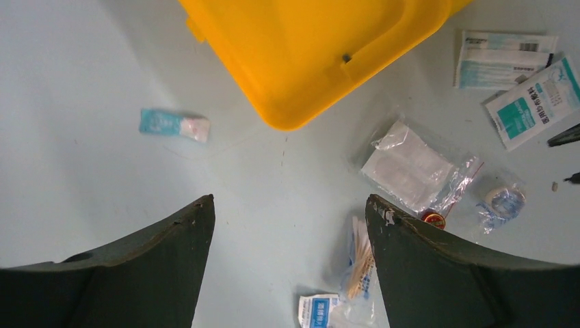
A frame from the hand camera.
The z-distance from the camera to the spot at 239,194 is 12.6 inches.
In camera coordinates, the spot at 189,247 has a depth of 4.5 inches.
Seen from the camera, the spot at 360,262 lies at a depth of 12.1 inches.
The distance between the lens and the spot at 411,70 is 12.4 inches.
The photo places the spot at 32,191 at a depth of 12.4 inches.
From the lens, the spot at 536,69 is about 12.4 inches away.
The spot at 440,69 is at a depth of 12.4 inches.
